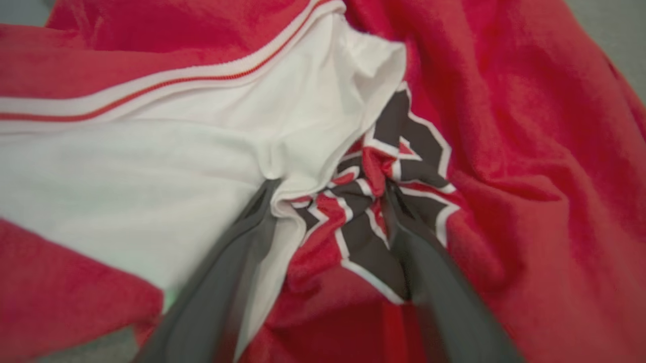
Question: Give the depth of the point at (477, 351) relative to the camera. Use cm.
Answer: 5.2 cm

